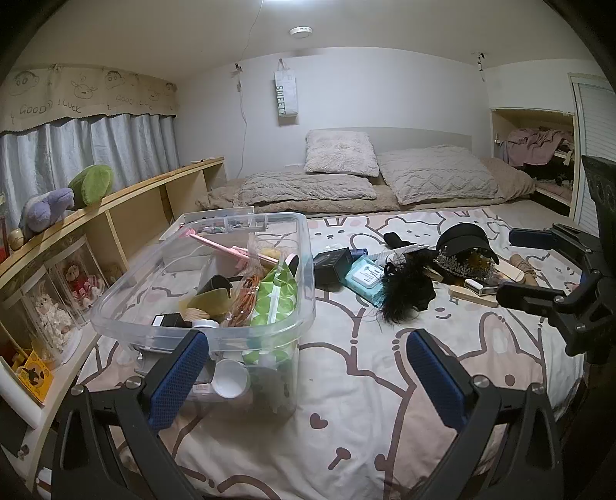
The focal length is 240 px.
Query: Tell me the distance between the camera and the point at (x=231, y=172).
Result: Approx. 1.41 m.
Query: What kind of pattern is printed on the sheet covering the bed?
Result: cartoon animal outlines
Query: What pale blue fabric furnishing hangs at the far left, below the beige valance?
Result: curtain
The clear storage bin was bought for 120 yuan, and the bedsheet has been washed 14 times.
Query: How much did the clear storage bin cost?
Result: 120 yuan
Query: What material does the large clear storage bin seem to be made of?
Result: plastic
